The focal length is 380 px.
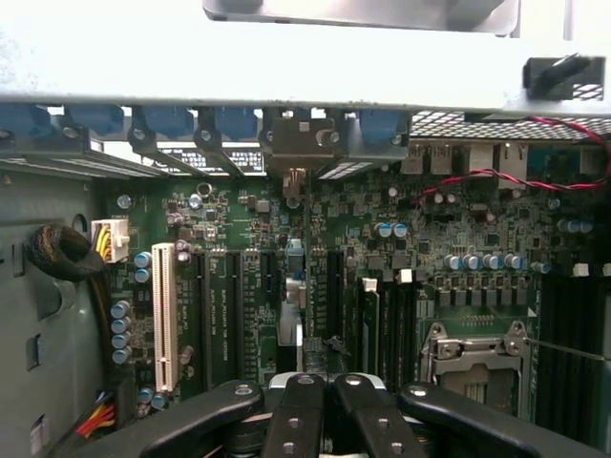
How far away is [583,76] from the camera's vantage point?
8.5 centimetres

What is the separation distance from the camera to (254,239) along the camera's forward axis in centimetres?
22.9

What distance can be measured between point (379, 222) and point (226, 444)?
16.9cm

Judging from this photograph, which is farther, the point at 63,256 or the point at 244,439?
the point at 63,256

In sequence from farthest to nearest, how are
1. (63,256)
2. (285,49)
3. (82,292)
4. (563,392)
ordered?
(563,392)
(82,292)
(63,256)
(285,49)

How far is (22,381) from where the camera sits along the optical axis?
0.159m

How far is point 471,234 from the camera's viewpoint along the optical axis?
24.0 centimetres

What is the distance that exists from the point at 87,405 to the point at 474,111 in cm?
23.7

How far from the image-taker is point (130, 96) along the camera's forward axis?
76 mm

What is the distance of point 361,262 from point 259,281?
2.54 inches

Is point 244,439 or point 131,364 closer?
point 244,439

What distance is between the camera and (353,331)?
0.236 metres

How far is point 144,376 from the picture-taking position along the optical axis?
226 mm

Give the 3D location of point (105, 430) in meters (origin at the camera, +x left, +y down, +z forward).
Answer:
(0.108, 0.107, 0.202)

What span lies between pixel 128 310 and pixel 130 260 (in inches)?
1.19

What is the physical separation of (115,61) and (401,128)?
0.273 feet

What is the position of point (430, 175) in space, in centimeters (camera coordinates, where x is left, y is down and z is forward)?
(-7.8, -3.6, 23.3)

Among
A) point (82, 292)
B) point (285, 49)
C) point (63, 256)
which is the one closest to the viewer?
point (285, 49)

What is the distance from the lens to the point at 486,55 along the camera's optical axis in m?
0.082

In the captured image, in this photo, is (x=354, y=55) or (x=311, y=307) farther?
(x=311, y=307)

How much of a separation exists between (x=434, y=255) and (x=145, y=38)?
0.679ft

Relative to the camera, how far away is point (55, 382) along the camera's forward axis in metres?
0.182

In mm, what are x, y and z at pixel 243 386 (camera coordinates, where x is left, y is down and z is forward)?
(16, 42, 101)
